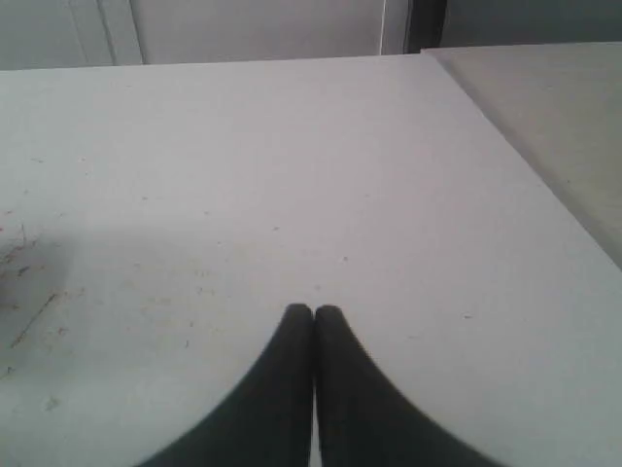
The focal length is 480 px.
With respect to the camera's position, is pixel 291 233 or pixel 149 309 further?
pixel 291 233

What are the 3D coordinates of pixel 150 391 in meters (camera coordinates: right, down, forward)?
(-0.092, 0.103, 0.279)

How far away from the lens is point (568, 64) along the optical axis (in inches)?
27.83

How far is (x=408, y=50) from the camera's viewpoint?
1060mm

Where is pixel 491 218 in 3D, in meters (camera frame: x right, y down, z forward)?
(0.156, 0.005, 0.415)

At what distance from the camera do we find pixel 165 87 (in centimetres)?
60.7

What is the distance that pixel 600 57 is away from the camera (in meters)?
0.733

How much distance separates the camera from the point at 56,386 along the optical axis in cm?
28.0

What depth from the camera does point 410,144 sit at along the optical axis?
511 mm

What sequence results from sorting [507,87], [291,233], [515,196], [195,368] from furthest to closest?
[507,87], [515,196], [291,233], [195,368]

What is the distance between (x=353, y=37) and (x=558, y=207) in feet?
2.489

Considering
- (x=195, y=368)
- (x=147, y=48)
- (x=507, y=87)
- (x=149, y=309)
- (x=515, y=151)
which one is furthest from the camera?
(x=147, y=48)

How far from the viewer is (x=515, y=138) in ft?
1.750

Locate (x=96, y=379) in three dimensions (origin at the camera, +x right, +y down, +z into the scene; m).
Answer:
(-0.125, 0.098, 0.284)

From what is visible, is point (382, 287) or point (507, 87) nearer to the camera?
point (382, 287)

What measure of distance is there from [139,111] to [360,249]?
12.91 inches

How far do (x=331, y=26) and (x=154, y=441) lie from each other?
961mm

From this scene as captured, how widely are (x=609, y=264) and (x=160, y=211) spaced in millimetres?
361

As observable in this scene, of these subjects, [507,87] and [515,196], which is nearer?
[515,196]

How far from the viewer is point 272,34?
104.4cm

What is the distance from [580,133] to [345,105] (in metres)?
0.266

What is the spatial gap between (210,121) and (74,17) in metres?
0.626

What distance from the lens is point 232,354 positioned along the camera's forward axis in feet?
0.979
